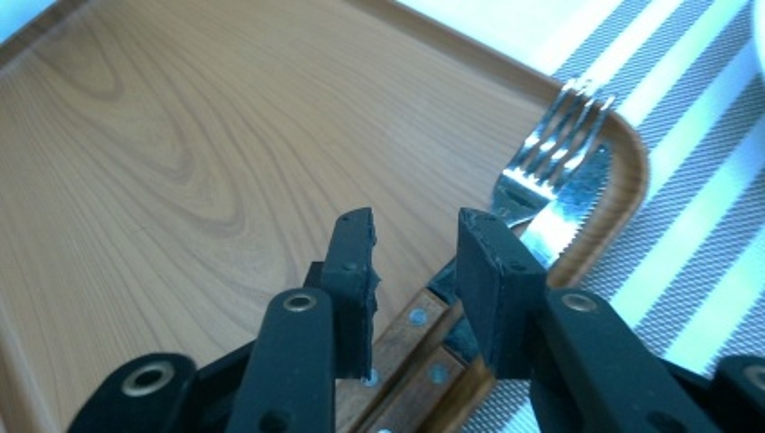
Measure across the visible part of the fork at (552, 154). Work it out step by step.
Physical size ~ 2.4 cm
Edges: (528, 137), (574, 169)
Size in pixels = sqrt((574 - 528)**2 + (169 - 137)**2) = 56 px
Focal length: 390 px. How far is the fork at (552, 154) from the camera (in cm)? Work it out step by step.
Distance = focal length * physical size / size in pixels = 390 * 2.4 / 56 = 16.7 cm
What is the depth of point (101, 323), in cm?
18.3
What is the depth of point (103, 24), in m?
0.281
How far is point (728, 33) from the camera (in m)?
0.177
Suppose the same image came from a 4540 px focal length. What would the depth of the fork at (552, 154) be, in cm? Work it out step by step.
Distance = focal length * physical size / size in pixels = 4540 * 2.4 / 56 = 194.6 cm
